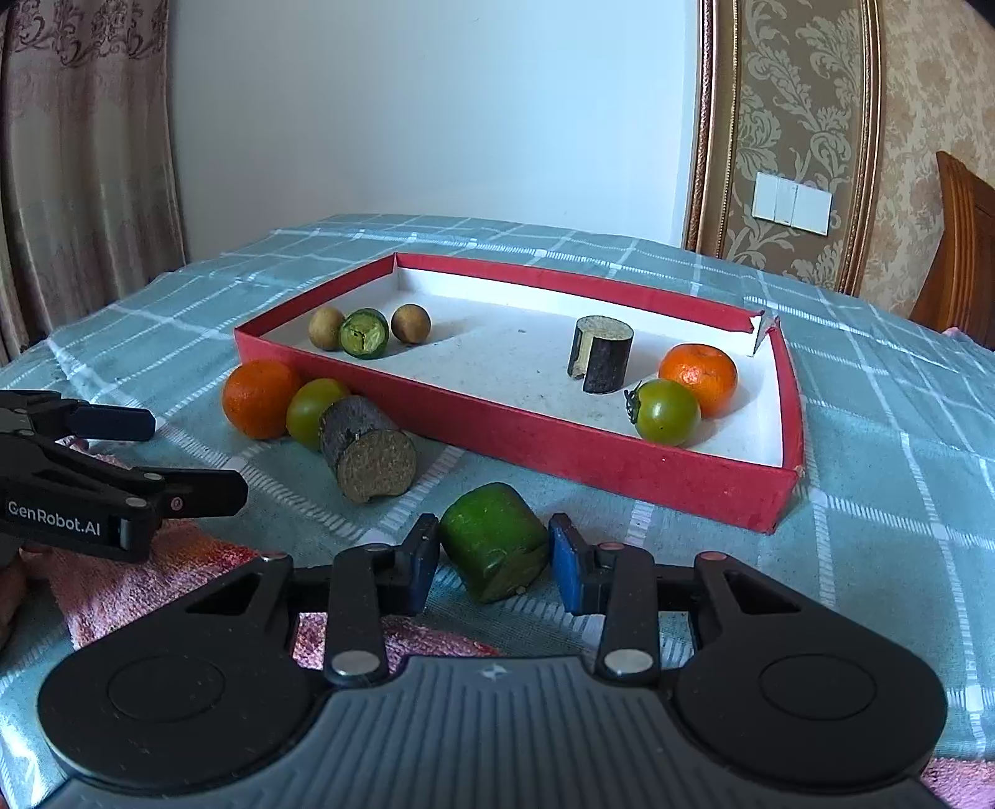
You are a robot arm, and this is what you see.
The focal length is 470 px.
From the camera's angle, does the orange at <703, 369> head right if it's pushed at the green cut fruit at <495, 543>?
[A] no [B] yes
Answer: [A]
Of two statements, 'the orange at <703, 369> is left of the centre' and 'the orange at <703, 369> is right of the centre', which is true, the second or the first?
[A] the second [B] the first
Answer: [A]
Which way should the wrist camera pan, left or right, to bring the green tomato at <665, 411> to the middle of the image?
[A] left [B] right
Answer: [B]
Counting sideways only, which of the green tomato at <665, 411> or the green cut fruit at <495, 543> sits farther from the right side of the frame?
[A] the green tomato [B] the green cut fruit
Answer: [B]
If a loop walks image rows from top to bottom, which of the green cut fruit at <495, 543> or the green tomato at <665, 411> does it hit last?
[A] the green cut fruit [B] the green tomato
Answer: [A]
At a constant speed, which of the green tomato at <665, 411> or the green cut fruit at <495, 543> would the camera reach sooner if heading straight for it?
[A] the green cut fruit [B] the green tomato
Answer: [A]
